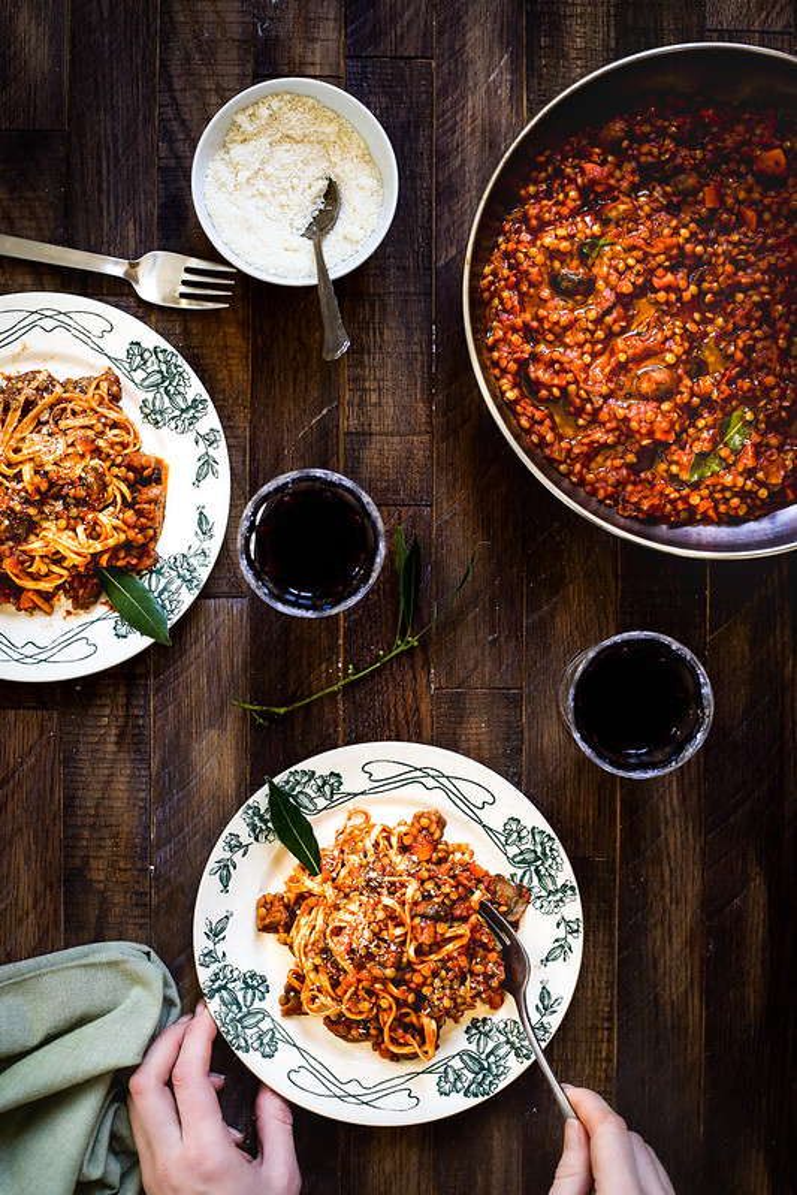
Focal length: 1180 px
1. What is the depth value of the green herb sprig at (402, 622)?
About 714 mm
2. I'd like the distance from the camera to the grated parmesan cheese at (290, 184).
About 691 mm
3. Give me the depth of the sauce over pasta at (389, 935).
About 686 mm
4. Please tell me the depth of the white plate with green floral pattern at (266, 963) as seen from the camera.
About 707 mm
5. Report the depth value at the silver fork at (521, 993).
About 688 mm
